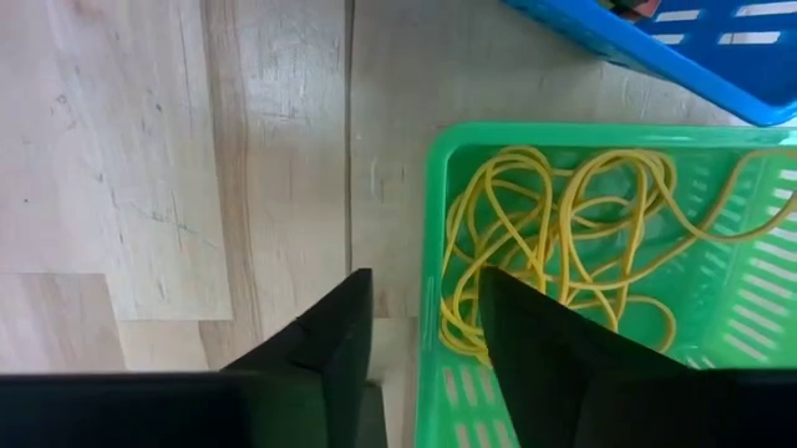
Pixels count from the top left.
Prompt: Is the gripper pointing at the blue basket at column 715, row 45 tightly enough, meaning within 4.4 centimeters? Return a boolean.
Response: False

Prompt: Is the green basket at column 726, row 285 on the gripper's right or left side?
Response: right

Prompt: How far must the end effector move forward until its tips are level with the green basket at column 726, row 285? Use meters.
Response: 0.051 meters.

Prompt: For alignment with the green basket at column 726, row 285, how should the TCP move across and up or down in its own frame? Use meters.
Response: Right by 0.126 meters / down by 0.027 meters.

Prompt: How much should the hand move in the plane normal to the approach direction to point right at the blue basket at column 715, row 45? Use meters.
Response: Right by 0.069 meters / up by 0.062 meters.

